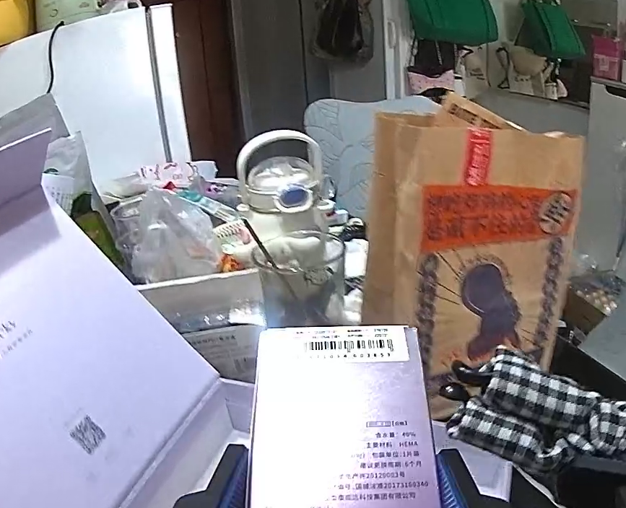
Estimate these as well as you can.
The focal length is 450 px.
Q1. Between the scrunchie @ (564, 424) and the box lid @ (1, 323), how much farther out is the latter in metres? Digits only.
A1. 0.133

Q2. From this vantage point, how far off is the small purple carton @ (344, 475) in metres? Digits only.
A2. 0.101

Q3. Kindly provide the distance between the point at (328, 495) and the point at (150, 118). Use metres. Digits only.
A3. 0.936

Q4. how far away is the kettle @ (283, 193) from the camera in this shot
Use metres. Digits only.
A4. 0.462

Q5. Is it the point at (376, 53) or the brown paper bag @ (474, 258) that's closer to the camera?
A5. brown paper bag @ (474, 258)

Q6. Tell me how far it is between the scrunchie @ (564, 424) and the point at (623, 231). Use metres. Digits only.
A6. 1.688

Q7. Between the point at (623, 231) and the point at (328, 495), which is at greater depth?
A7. point at (623, 231)

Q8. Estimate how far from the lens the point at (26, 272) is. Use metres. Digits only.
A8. 0.269

